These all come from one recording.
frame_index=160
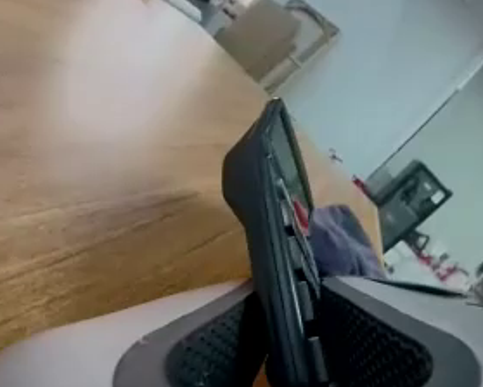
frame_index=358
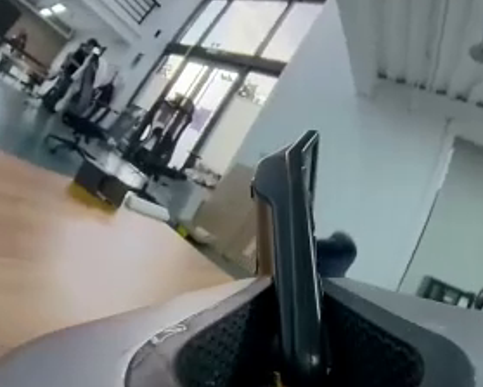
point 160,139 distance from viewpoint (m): 2.54
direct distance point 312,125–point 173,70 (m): 3.44
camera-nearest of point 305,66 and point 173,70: point 305,66
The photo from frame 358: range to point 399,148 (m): 2.50
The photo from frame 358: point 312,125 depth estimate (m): 3.01
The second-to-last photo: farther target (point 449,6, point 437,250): point 437,250
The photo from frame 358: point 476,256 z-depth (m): 2.06
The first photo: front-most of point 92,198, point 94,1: point 92,198
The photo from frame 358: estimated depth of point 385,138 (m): 2.59
